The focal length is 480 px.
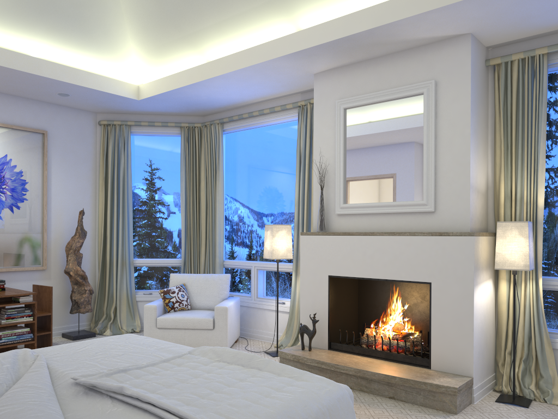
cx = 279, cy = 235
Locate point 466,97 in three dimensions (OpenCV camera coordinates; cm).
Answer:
(129, -95, 333)

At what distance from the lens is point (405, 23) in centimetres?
317

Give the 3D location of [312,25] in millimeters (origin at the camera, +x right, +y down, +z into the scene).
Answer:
(258, -1612, 3716)

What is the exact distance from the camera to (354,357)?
3699 mm

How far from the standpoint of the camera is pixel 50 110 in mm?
5152

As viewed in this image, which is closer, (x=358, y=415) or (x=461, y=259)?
(x=358, y=415)

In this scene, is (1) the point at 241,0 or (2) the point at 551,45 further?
(1) the point at 241,0

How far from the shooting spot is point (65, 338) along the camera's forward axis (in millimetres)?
5119

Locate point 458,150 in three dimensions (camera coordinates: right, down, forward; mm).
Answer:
(1252, -589, 3366)

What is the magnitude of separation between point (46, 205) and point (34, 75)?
55.5 inches

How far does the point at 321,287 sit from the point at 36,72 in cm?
310

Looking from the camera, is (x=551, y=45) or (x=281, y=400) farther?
(x=551, y=45)

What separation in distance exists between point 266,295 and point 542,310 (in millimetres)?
2617

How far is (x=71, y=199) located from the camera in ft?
17.5

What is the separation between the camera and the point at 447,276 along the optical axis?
130 inches

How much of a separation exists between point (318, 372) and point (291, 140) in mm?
2376

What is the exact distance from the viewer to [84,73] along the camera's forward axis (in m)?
4.56

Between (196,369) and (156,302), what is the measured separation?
9.02ft

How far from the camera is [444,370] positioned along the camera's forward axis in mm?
3323

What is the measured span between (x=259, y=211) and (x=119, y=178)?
170cm

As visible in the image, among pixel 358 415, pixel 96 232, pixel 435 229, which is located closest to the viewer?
pixel 358 415

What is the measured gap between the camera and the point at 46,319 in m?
4.61

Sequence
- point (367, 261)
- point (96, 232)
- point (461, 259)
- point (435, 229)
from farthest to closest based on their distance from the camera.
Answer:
point (96, 232)
point (367, 261)
point (435, 229)
point (461, 259)
